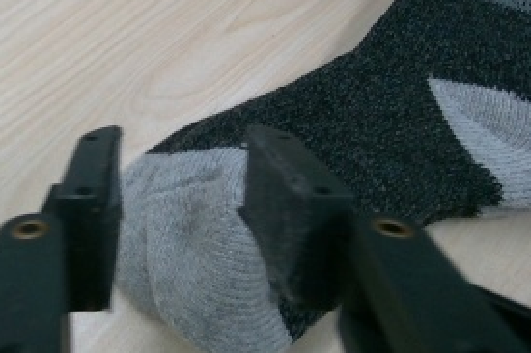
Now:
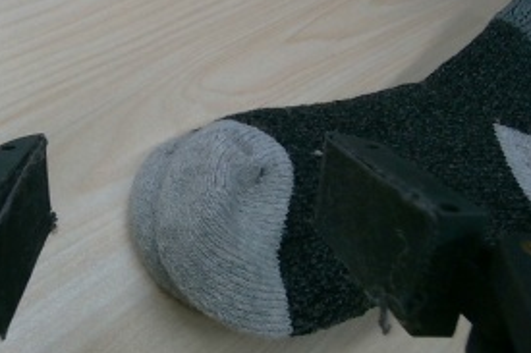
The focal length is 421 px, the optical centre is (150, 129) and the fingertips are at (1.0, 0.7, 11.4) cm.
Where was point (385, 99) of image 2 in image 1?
[324, 77]
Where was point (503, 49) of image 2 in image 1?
out of view
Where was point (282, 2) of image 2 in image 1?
out of view
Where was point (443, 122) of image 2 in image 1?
[382, 87]
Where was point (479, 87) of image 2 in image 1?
[410, 44]
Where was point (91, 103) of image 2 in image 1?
[48, 133]
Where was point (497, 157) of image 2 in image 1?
[434, 112]
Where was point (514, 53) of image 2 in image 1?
[438, 0]
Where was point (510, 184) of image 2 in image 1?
[448, 137]
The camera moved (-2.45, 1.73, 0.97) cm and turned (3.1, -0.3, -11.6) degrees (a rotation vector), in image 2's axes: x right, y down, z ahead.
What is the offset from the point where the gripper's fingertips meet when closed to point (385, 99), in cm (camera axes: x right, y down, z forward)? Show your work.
Match in image 1: (324, 77)
Lens distortion: small
Corrected for the turn = (324, 77) rotated by (-3.1, 0.3, 11.6) degrees = (331, 136)
Parallax in x = 331 - 385 = -54 px
Pixels from centre = 331 - 150 = 181 px
Depth = (focal length * move right - pixels from centre * move ahead) / parallax = (421 * (-2.45) - 181 * 0.97) / (-54) = (-1031.45 - 175.57) / (-54) = -1207.02 / (-54) = 22.4 cm
Right of the camera = (x - centre x) * depth / focal length = (385 - 150) * 22.4 / 421 = 12.5 cm
Down from the camera = (y - centre y) * depth / focal length = (99 - 129) * 22.4 / 421 = -1.6 cm
Offset = (right, down, depth) - fingertips = (12.5, -1.6, 22.4) - (1.0, 0.7, 11.4) = (11.5, -2.3, 11.0) cm
Would closing now pinch that exact spot? no
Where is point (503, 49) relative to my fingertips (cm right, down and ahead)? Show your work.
Match in image 1: out of view, so can't triangulate
Depth by eye: about 24.1 cm
Right of the camera: about 20.4 cm
Down from the camera: about -4.7 cm
Offset = (right, down, depth) - fingertips = (20.4, -4.7, 24.1) - (1.0, 0.7, 11.4) = (19.4, -5.4, 12.7) cm
Would closing now pinch that exact spot? no
